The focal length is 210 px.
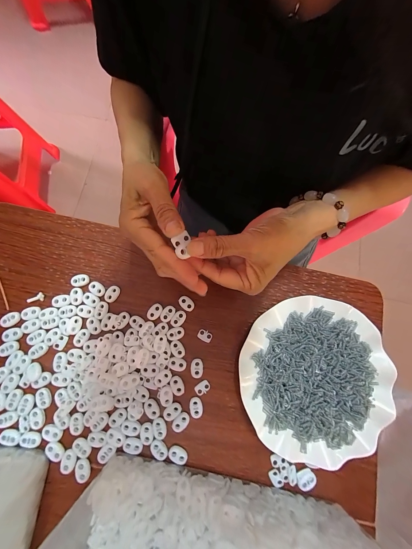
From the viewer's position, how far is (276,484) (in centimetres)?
24.6

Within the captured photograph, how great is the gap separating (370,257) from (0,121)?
2356 mm

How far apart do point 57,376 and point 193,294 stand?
7.54 inches

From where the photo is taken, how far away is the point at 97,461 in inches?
9.43

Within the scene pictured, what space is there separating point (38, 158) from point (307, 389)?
41.53 inches

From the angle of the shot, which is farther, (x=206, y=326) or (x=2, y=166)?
(x=2, y=166)

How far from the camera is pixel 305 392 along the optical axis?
0.250 m

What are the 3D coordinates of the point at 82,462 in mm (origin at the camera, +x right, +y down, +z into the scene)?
(-141, 214, 239)

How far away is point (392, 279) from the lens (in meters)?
1.534

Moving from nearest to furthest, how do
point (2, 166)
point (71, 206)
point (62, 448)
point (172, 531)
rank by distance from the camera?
point (172, 531), point (62, 448), point (71, 206), point (2, 166)

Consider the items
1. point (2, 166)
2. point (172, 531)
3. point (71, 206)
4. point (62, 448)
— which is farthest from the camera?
point (2, 166)

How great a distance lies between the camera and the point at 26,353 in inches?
10.08

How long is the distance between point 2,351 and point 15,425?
8.6 cm

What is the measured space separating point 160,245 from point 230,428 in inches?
9.41

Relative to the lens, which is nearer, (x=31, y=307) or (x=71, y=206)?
(x=31, y=307)

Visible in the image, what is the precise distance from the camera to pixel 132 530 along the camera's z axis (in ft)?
0.703

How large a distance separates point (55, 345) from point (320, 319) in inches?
13.28

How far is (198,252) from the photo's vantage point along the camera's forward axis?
0.195m

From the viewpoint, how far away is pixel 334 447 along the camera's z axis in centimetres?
24.1

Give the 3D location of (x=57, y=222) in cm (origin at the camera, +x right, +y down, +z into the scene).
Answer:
(-21.2, -7.4, 29.8)

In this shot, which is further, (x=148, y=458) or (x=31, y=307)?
(x=31, y=307)

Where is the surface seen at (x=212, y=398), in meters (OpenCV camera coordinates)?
(0.008, 0.157, 0.265)

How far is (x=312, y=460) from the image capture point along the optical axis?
0.237 meters
